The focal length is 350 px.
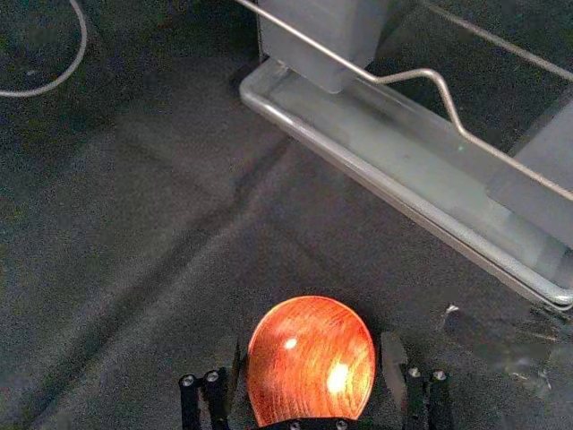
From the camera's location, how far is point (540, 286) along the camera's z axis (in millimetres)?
185

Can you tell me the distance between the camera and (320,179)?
0.226 meters

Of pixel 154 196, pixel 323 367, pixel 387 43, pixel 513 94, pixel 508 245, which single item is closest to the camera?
pixel 323 367

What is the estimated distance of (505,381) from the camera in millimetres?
183

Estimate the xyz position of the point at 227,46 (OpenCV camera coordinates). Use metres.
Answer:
(-0.044, -0.129, 0.268)

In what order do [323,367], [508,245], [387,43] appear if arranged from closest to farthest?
[323,367] < [508,245] < [387,43]

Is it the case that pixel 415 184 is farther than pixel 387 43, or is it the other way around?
pixel 387 43

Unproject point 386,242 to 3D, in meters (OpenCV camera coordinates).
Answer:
(0.060, 0.016, 0.211)

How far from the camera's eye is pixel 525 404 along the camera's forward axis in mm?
179

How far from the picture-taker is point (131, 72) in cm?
25.8

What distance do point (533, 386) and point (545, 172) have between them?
11.6 cm

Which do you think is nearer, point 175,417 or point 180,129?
point 175,417

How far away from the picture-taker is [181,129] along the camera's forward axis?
24.0 centimetres

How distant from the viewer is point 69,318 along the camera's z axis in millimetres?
194

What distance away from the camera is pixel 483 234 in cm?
20.4

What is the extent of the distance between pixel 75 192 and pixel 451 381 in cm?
24.7

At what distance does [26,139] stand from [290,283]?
0.203 metres

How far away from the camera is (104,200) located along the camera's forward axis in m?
0.221

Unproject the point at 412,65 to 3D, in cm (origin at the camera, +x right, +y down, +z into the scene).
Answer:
(9.6, -11.5, 26.8)

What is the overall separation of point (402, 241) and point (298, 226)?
0.207 feet

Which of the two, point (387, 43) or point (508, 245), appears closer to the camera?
point (508, 245)

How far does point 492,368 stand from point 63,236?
256 millimetres

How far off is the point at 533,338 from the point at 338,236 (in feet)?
0.389
